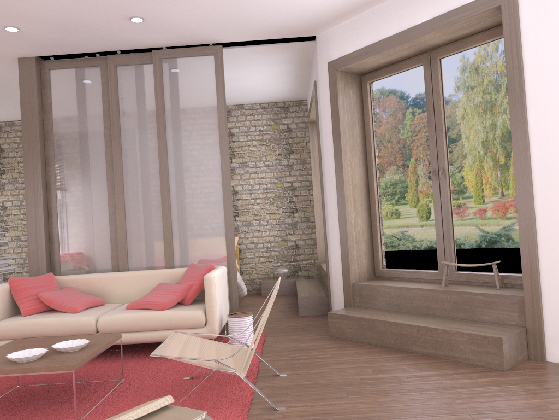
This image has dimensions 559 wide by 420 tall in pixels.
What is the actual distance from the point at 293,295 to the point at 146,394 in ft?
14.5

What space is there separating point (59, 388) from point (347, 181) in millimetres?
3286

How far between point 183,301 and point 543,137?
3395 millimetres

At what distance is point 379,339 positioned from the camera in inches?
173

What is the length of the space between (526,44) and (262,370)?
3257 mm

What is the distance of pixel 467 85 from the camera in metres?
4.46

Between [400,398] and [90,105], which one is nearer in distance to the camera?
[400,398]

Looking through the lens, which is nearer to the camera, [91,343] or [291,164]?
[91,343]

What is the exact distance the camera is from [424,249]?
4.87m

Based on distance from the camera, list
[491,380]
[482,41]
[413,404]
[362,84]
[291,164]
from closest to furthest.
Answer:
[413,404] < [491,380] < [482,41] < [362,84] < [291,164]

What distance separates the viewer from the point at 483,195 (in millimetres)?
4380

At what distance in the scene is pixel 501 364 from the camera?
11.5 ft

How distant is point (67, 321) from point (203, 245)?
63.7 inches

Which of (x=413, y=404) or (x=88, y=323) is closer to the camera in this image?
(x=413, y=404)

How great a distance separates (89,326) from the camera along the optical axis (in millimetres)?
4378

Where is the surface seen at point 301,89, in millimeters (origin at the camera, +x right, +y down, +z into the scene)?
(348, -1897, 7631)

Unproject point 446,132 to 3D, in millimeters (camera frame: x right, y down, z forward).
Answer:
(1603, -745, 4639)

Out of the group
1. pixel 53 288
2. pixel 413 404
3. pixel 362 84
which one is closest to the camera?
pixel 413 404

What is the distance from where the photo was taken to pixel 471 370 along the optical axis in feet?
11.7

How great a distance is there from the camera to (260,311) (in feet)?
21.4

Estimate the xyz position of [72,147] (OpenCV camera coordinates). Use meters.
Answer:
(-2.40, -0.72, 5.60)

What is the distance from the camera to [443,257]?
469cm

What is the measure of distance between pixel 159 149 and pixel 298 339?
8.51 feet
